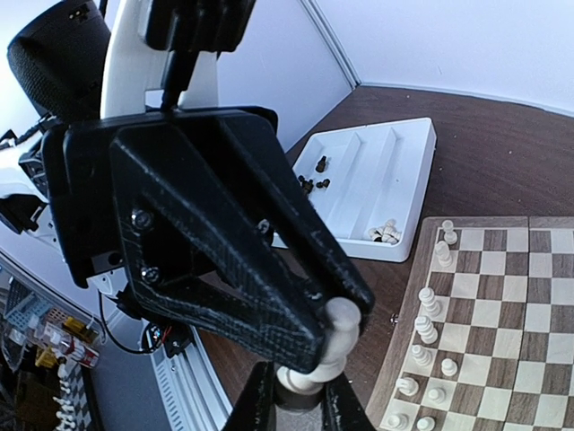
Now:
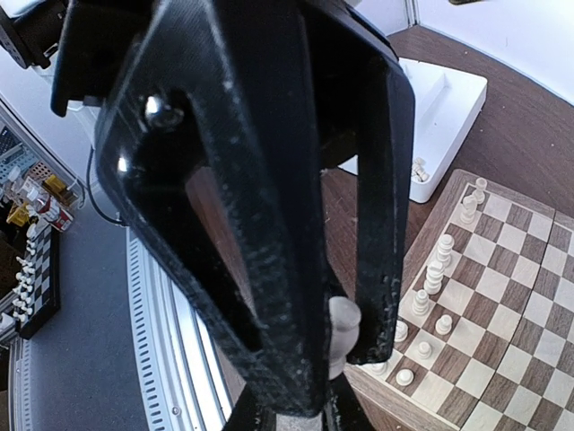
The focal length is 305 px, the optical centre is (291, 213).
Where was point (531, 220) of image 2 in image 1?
[507, 237]
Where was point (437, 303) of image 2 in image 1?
[438, 349]
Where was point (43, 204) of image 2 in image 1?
[67, 346]
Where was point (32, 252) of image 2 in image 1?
[68, 391]
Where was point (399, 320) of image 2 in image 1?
[406, 375]
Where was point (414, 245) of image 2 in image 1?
[404, 304]
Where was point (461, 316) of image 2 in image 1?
[464, 353]
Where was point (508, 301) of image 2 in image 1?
[506, 322]
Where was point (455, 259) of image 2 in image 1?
[444, 304]
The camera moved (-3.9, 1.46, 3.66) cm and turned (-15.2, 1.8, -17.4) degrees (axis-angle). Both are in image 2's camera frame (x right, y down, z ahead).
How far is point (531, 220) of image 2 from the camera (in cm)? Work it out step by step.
In image 1: (507, 237)
Lens distortion: too large to triangulate
Depth by eye ≈ 27.5 cm
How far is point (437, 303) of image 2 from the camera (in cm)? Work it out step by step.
In image 1: (438, 349)
Lens distortion: too large to triangulate
Depth by eye ≈ 27.1 cm
